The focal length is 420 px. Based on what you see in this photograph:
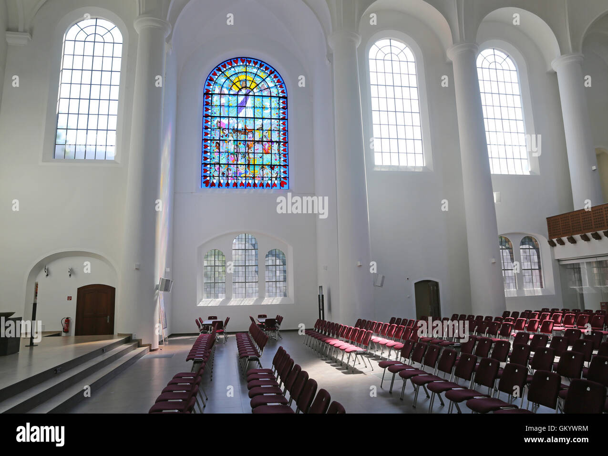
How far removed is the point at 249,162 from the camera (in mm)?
17116

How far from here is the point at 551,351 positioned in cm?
585

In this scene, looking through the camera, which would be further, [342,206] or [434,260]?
[434,260]

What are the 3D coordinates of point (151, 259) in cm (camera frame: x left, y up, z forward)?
(438, -91, 1189)

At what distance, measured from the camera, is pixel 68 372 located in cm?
707

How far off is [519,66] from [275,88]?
10.7 m

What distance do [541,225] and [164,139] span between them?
49.4 feet

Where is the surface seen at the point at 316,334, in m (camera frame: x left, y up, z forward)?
(-0.32, -2.79, 10.90)

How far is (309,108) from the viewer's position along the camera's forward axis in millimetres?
17939

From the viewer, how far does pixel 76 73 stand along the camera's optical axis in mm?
14304

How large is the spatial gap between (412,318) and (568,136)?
9.62 m

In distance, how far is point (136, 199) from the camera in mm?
11941

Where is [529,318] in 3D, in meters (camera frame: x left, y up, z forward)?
(-6.28, -2.53, 11.60)

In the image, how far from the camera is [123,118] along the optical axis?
13983 mm

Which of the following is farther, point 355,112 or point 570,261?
point 570,261

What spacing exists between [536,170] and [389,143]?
6417 millimetres

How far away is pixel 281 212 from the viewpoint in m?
16.8

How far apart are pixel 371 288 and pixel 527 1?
1384cm

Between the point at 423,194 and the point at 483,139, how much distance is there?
2.96m

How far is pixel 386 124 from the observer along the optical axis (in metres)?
17.0
